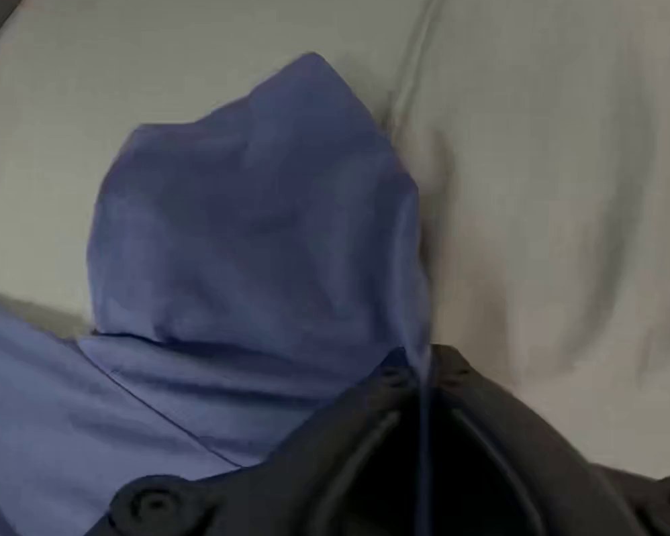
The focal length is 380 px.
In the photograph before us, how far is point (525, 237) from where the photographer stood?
120 mm

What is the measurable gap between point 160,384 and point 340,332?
8.7 centimetres

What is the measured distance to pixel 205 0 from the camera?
0.229 m

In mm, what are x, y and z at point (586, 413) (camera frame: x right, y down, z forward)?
(76, 51, 100)

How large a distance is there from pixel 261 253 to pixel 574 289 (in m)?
0.120

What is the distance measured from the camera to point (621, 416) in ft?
0.312

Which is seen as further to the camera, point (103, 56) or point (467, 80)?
point (103, 56)

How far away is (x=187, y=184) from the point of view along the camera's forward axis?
0.171 m

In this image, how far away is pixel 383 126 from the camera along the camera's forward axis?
0.148 meters

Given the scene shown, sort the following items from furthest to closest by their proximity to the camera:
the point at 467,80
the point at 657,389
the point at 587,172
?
the point at 467,80 → the point at 587,172 → the point at 657,389

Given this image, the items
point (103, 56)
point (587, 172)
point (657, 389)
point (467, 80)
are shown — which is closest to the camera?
point (657, 389)

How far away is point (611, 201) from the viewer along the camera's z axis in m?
0.112

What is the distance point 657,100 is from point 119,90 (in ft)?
1.049

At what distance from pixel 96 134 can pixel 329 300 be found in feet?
0.646

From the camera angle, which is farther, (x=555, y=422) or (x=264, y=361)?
(x=264, y=361)

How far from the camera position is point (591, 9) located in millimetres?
132

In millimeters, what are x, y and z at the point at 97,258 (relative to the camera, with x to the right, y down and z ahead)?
(-124, 1, 178)

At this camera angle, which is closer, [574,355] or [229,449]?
[574,355]

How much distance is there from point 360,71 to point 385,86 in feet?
0.055

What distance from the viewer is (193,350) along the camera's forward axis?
15.9cm

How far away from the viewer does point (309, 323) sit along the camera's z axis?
0.151 meters

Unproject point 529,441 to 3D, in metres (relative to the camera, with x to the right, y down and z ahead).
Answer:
(0.035, 0.035, 0.063)

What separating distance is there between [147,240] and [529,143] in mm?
171
